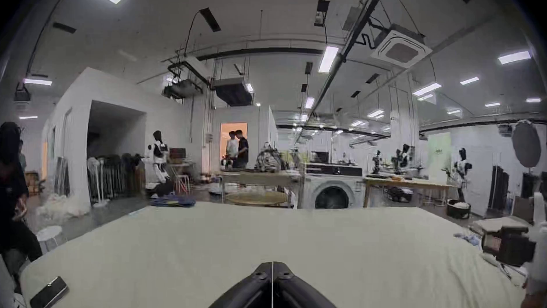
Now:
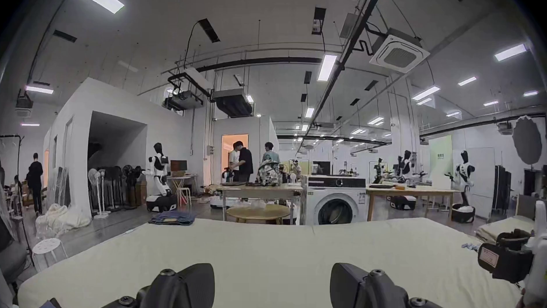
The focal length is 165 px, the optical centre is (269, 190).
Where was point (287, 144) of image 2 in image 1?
[286, 133]
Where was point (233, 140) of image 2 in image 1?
[232, 129]
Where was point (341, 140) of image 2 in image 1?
[340, 132]
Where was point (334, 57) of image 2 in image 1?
[336, 49]
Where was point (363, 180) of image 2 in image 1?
[360, 169]
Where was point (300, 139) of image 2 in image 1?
[299, 129]
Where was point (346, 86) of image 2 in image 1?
[347, 78]
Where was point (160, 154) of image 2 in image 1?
[159, 142]
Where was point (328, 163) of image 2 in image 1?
[326, 153]
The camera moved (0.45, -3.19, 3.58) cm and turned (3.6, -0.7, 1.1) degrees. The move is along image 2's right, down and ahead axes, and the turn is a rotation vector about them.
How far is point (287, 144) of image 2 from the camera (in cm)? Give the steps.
Same point in image 1: (286, 133)
Lens distortion: small
With the camera's turn undone = (286, 133) rotated by (-3.6, 0.7, -1.1) degrees = (287, 144)
Parallax in x = 287 − 287 = 0 px, too small to triangulate
Depth ≈ 827.0 cm
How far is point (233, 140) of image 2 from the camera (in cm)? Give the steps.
Same point in image 1: (232, 129)
Lens distortion: small
With the camera's turn undone = (232, 129) rotated by (-3.6, 0.7, -1.1) degrees = (234, 141)
Parallax in x = 234 − 233 = 1 px, too small to triangulate
Depth ≈ 648.2 cm
